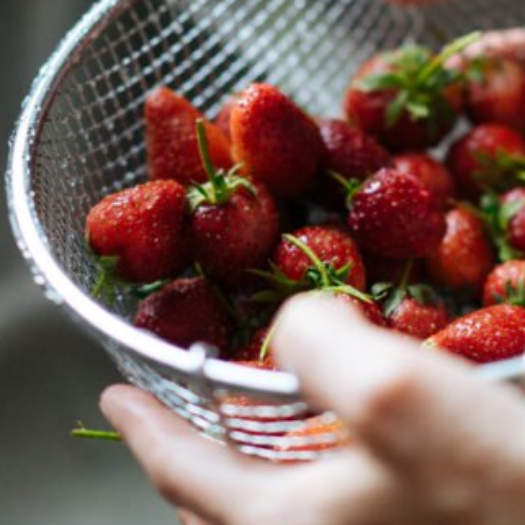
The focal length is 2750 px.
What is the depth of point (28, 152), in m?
0.71
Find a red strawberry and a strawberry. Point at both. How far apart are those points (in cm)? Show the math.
Red strawberry: pixel (493, 332), depth ≈ 71.9 cm
Strawberry: pixel (231, 224), depth ≈ 74.7 cm
Difference in the image plane ≈ 7.4 cm
Depth difference = 74.7 - 71.9 = 2.8 cm
Total distance = sqrt(difference in the image plane^2 + depth difference^2) = sqrt(7.4^2 + 2.8^2) = 7.9 cm
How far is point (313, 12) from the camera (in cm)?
86.5
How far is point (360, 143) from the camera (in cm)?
79.1
